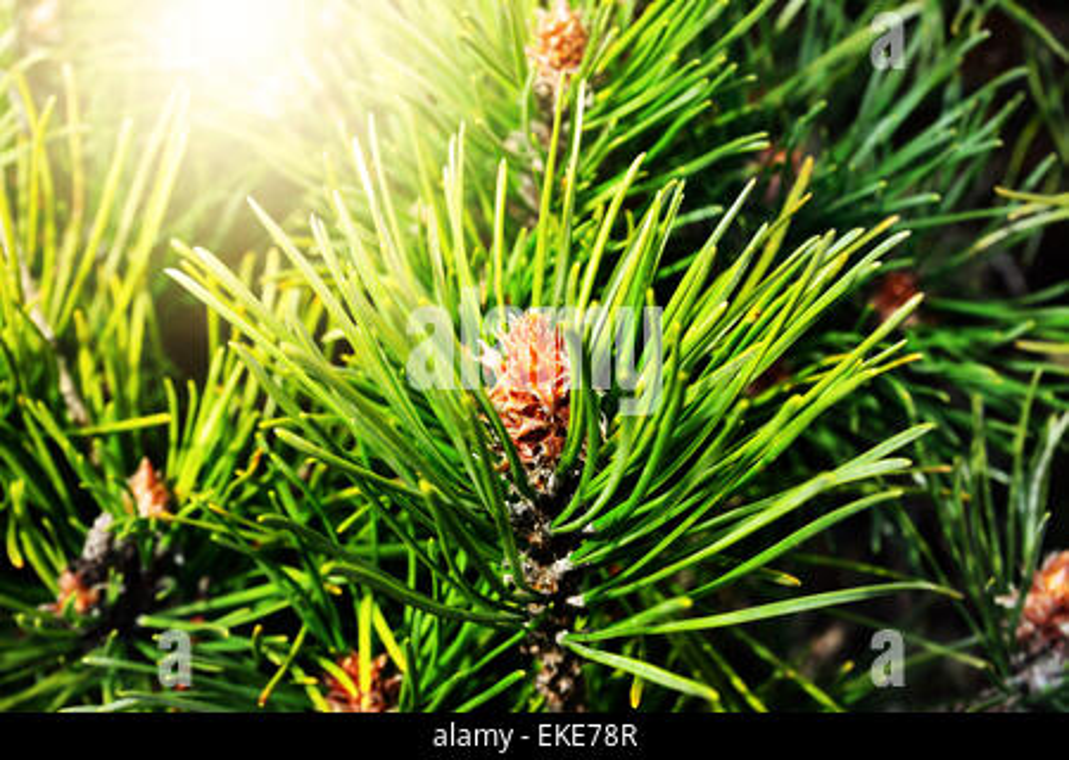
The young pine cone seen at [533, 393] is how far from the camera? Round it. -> about 6 inches
